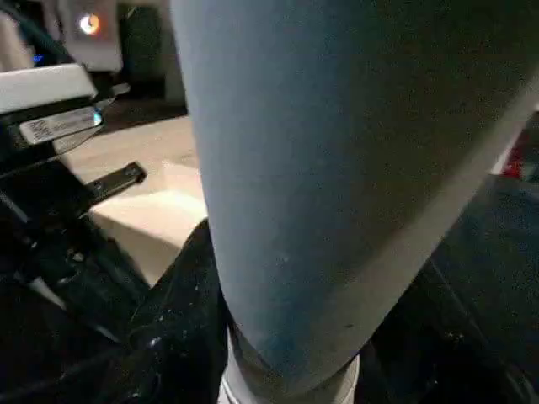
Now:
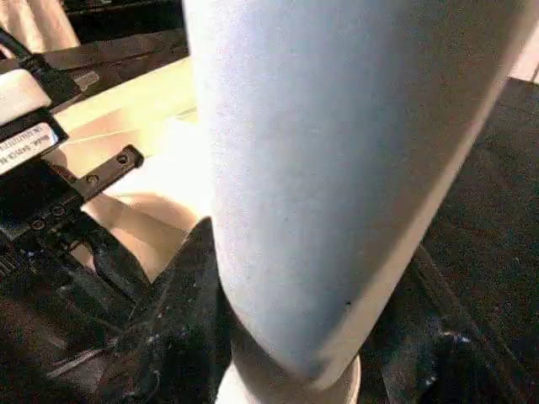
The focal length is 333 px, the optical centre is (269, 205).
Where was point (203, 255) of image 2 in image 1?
on the gripper
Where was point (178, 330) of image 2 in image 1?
on the gripper
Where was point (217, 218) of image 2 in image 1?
on the gripper
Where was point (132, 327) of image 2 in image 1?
on the gripper
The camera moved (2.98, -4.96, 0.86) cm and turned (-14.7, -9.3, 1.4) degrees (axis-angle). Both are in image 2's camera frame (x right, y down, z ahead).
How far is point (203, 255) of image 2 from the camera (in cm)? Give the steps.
Same point in image 1: it moves with the camera, so can't triangulate
Depth: about 7.8 cm
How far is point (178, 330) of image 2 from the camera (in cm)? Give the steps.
Same point in image 1: it moves with the camera, so can't triangulate
Depth: about 6.0 cm
